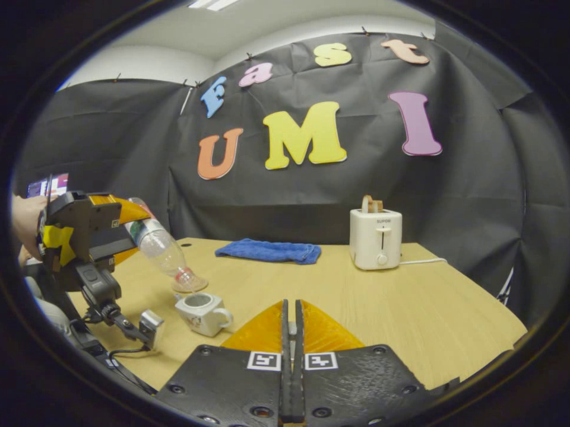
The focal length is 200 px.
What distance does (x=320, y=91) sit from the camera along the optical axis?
659mm

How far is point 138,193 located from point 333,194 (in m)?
1.16

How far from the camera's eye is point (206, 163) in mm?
964

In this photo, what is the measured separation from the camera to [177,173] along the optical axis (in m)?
1.03

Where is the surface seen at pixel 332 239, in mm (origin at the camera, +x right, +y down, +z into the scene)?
(182, 115, 706)

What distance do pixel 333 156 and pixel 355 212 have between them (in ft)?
0.87

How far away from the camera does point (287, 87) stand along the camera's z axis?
74.2 centimetres

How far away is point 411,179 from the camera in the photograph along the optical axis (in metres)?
0.52

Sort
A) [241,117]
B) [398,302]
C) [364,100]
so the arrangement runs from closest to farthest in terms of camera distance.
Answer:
[398,302], [364,100], [241,117]

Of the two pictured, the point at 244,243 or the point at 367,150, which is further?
the point at 244,243

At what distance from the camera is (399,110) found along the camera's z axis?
1.574ft

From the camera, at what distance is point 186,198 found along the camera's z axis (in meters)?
1.01

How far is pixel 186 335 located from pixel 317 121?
83.7 cm

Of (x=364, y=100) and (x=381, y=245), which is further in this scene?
(x=364, y=100)

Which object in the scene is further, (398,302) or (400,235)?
(400,235)

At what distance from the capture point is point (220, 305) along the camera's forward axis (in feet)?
0.75

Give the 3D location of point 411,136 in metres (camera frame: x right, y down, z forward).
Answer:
(0.417, -0.301, 0.478)

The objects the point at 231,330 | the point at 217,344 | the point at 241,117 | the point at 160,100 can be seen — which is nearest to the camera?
the point at 217,344

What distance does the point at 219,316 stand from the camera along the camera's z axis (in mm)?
212

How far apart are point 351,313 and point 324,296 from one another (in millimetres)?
83

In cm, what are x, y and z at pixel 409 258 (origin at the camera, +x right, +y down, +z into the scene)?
(37.0, 15.2, 46.0)

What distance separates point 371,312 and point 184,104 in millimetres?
1776

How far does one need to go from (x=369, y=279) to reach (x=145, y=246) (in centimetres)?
44.5
